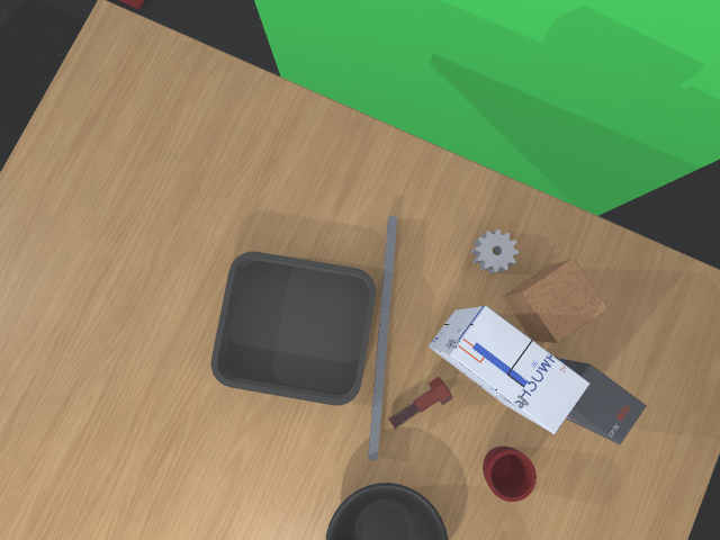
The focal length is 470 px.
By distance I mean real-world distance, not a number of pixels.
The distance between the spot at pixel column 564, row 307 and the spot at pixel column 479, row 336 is 127 mm.
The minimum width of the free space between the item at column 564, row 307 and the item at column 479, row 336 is 26 mm.
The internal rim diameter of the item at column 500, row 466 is 42 mm.
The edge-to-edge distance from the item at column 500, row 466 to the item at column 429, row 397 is 66 mm.
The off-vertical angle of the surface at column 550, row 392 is 90°.
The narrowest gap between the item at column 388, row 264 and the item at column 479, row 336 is 48 mm.
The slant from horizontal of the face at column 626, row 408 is 0°.
